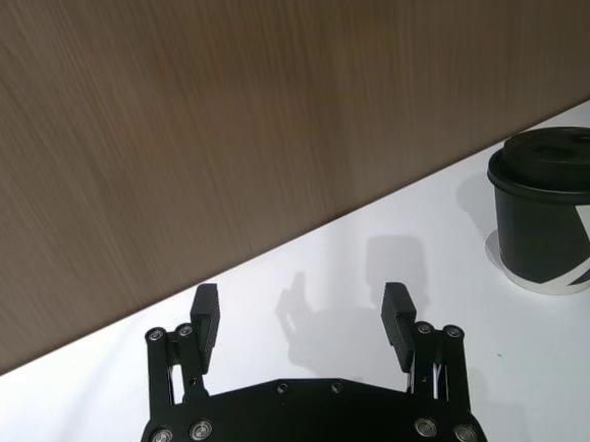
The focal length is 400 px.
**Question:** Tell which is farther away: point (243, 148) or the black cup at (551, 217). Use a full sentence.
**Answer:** Of point (243, 148) and the black cup at (551, 217), the one farther from the camera is point (243, 148).

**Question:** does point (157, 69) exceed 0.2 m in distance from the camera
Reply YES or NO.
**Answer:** YES

